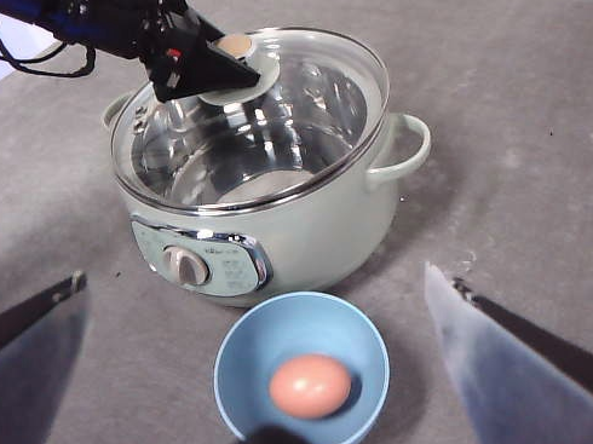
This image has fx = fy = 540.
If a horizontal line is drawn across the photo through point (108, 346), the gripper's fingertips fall above it.
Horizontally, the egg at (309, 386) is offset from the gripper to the right.
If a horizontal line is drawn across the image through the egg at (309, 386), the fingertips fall above it.
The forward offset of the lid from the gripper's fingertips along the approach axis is 425 millimeters.
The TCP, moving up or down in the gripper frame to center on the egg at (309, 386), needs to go 196 millimeters down.
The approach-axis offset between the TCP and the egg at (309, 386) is 186 millimeters.
